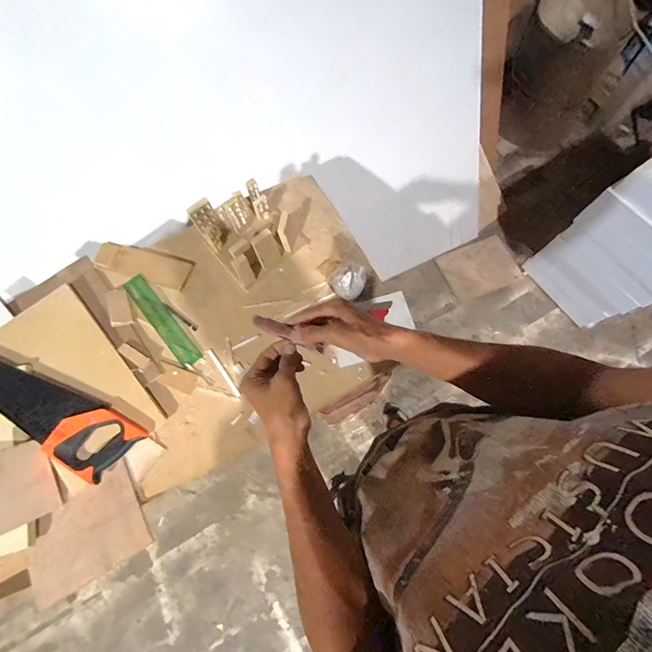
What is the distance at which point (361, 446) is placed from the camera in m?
1.38

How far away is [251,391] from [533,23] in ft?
8.09

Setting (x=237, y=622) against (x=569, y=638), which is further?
(x=237, y=622)

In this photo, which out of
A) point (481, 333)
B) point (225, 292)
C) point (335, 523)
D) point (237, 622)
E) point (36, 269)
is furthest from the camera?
point (481, 333)

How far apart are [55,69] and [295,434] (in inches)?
55.57

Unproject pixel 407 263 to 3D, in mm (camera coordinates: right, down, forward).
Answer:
(415, -320, 1706)

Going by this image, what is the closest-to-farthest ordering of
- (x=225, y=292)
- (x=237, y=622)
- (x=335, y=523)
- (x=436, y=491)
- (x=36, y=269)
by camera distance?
(x=436, y=491)
(x=335, y=523)
(x=225, y=292)
(x=36, y=269)
(x=237, y=622)

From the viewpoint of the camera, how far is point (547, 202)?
187.3 centimetres

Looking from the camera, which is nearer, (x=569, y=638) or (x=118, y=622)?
(x=569, y=638)

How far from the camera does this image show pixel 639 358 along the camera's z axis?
1439 millimetres

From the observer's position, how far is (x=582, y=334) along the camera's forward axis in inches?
59.27

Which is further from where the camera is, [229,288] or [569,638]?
[229,288]

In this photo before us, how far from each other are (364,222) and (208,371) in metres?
1.10

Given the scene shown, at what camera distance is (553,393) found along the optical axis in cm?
35.7

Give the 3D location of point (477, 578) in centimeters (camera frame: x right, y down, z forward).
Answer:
(9.5, 15.9, 21.1)

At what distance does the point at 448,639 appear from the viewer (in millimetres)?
194

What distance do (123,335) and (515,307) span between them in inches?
62.99

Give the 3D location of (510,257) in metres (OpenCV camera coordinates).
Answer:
(0.893, -0.334, 1.626)

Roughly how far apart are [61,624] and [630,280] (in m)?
2.31

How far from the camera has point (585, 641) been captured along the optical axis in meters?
0.15

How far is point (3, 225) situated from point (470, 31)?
166.6 cm

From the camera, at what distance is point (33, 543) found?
0.56 meters

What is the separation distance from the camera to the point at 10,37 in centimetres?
98.9
